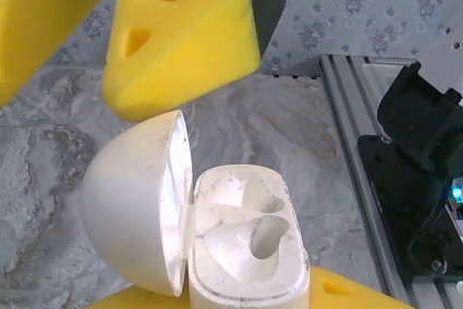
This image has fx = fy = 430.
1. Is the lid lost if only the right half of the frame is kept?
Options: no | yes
yes
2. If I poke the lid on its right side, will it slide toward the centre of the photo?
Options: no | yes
no
